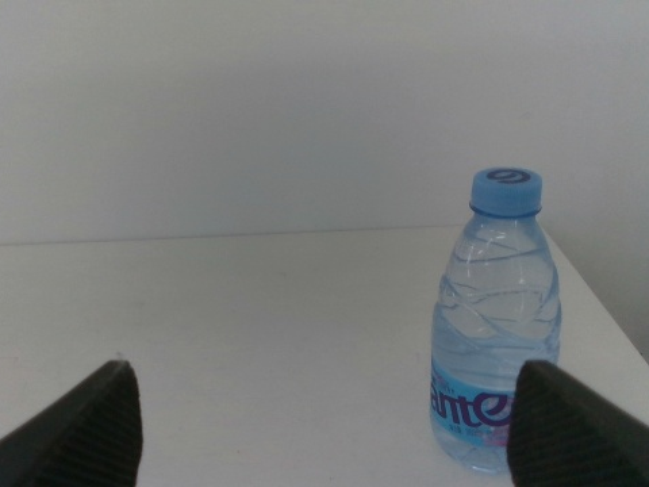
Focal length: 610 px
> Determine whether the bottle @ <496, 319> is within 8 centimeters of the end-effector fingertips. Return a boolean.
False
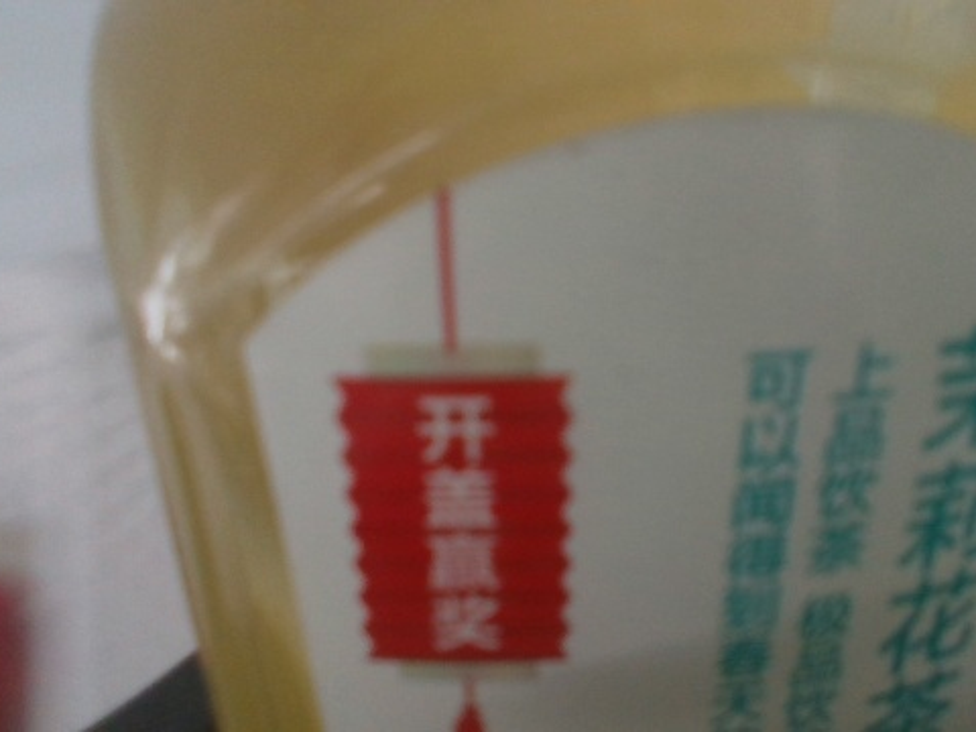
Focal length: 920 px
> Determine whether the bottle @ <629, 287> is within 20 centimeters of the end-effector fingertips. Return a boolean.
True
